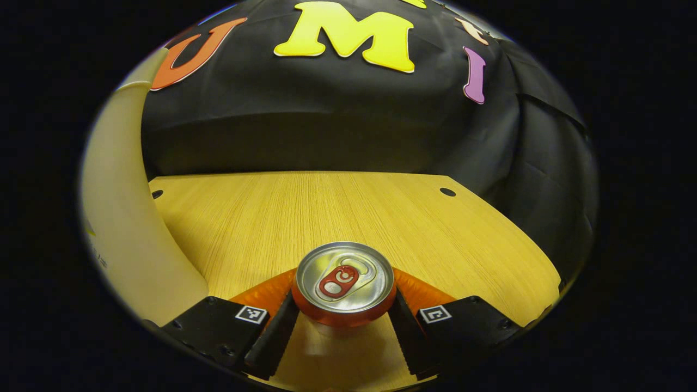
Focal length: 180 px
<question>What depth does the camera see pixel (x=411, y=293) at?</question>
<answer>97 mm</answer>
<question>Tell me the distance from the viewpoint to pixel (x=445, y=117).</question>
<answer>430 mm</answer>
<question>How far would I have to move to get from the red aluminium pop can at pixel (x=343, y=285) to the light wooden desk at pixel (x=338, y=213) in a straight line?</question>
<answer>220 mm</answer>
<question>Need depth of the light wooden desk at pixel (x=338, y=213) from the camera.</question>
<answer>309 mm</answer>
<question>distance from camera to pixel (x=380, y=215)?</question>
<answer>315 mm</answer>
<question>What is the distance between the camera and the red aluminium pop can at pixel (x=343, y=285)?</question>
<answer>92 mm</answer>
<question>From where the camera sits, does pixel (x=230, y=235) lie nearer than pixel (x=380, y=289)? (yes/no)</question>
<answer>no</answer>
